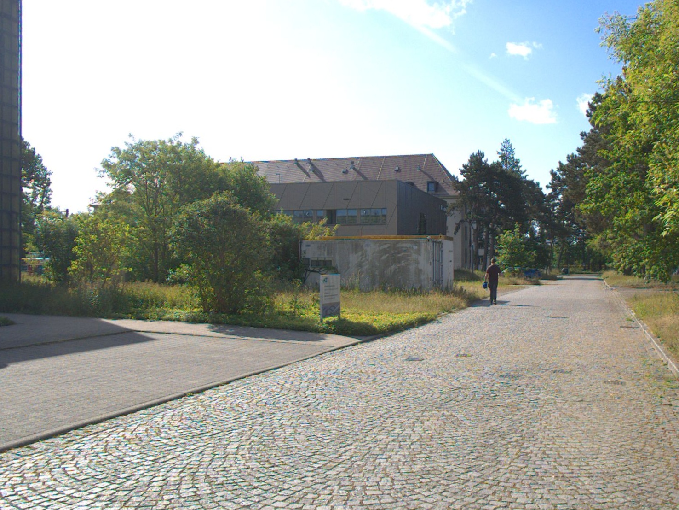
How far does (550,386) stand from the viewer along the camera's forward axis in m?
9.34

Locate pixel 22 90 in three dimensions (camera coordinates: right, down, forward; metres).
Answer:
(-11.18, -5.52, 27.01)

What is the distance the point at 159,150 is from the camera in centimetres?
3541

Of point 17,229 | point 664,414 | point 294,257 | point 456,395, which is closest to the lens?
point 664,414

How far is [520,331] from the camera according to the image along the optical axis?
17.5m

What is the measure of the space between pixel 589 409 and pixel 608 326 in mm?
11987

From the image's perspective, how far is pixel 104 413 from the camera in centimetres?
773

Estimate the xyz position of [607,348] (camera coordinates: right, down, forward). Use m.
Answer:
(5.11, 1.71, 13.88)

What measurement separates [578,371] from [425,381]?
9.36 feet

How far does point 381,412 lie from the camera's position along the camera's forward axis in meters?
7.62

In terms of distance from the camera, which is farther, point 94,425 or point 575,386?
point 575,386

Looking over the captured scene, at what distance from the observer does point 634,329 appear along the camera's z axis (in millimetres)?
17876

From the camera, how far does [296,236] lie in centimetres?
3416

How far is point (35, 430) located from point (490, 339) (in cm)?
1039

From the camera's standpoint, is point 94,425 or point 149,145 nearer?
point 94,425

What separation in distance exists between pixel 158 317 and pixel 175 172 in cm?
1646

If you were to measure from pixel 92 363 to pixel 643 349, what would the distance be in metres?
9.90

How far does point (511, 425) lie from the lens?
275 inches

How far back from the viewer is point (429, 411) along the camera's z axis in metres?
7.71

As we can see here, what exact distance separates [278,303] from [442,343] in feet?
29.1

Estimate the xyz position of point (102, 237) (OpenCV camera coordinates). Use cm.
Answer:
(-661, -48, 2121)

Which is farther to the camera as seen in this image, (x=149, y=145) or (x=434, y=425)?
(x=149, y=145)

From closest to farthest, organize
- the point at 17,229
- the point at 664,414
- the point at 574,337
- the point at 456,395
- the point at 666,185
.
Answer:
the point at 666,185 → the point at 664,414 → the point at 456,395 → the point at 574,337 → the point at 17,229
